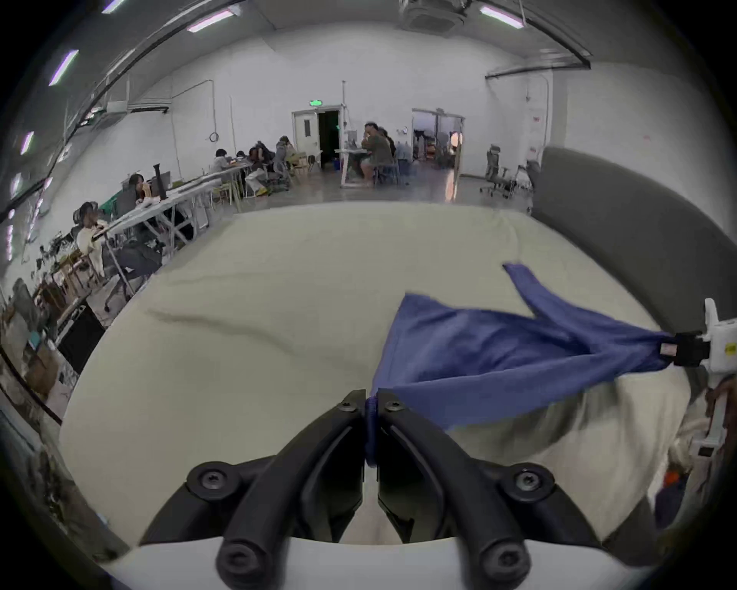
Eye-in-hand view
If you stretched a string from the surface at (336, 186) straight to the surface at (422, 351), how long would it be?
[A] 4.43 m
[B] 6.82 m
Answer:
A
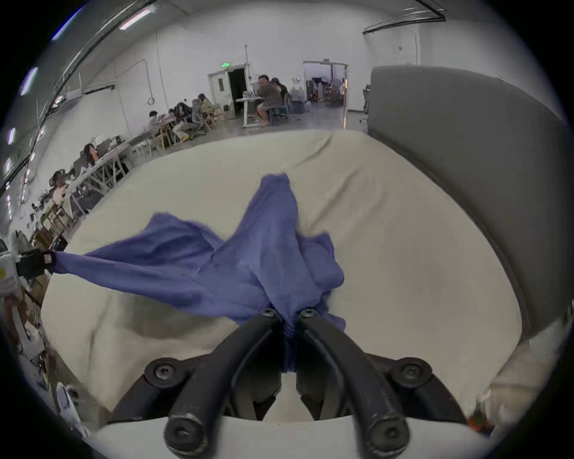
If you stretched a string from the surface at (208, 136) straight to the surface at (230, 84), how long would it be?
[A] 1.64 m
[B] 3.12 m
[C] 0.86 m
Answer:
B
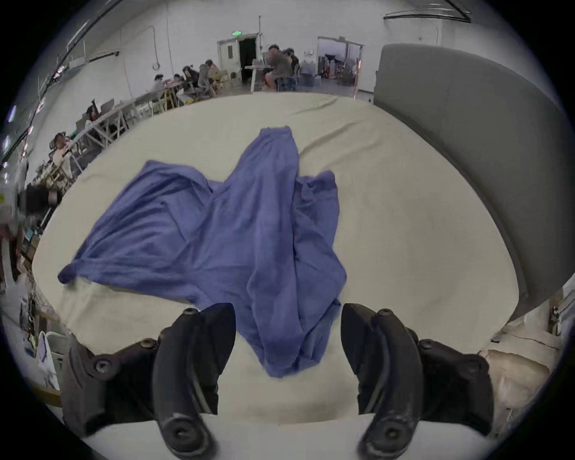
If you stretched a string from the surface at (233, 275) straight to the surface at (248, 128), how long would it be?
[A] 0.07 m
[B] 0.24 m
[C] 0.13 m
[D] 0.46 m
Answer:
D
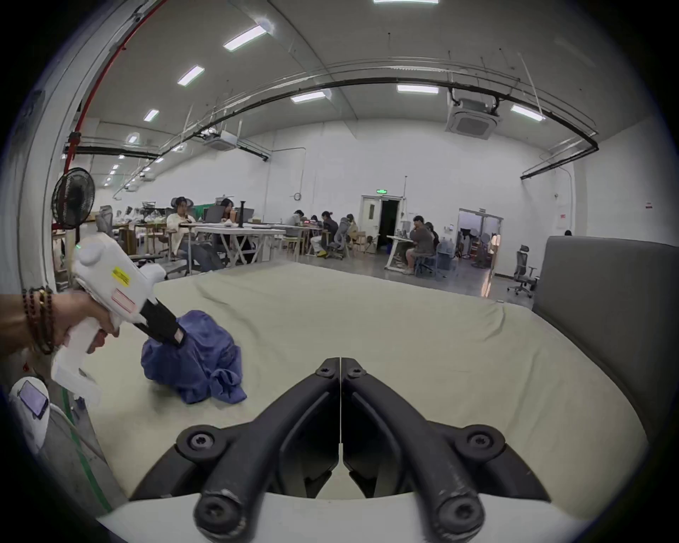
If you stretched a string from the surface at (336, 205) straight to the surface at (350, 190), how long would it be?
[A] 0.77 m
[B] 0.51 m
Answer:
A
